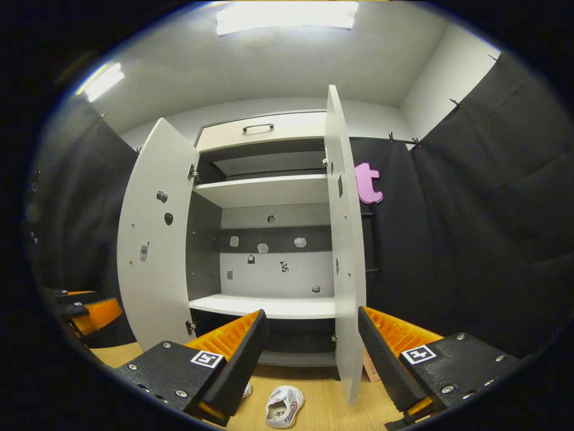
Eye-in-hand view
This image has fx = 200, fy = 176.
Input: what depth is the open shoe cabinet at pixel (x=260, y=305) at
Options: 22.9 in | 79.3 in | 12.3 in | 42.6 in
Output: 22.9 in
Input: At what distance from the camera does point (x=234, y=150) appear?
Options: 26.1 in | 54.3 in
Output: 26.1 in
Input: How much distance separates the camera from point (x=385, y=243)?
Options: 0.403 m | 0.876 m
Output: 0.876 m
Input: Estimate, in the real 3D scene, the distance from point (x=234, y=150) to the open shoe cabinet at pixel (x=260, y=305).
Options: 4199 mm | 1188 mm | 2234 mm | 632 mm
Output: 632 mm
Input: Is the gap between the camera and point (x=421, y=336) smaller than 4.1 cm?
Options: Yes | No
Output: No
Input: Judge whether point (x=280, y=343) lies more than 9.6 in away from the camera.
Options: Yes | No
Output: Yes
